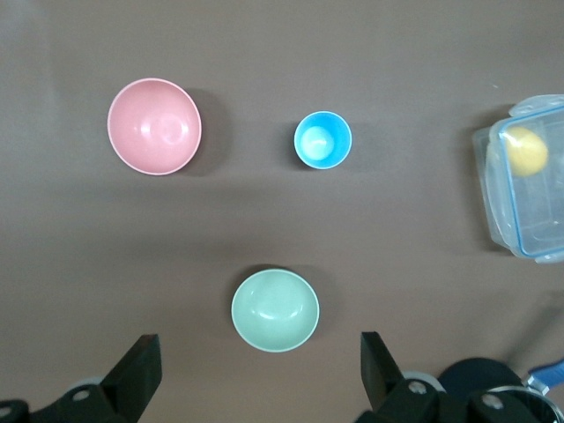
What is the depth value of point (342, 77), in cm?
Approximately 52 centimeters
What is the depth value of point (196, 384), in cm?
Approximately 60 centimeters
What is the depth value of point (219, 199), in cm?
Approximately 55 centimeters
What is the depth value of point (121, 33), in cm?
Approximately 51 centimeters
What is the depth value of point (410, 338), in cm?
Approximately 58 centimeters
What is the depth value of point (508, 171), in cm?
Approximately 46 centimeters
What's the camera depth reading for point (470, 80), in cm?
Approximately 51 centimeters
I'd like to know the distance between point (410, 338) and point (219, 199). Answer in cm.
Approximately 40 centimeters
